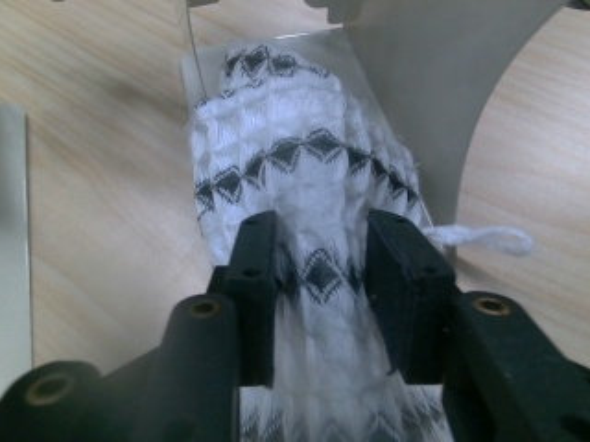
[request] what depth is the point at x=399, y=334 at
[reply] Somewhere near 0.079 metres.
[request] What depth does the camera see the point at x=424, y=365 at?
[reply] It's about 0.078 metres away.
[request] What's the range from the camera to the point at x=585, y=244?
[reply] About 0.152 metres from the camera.
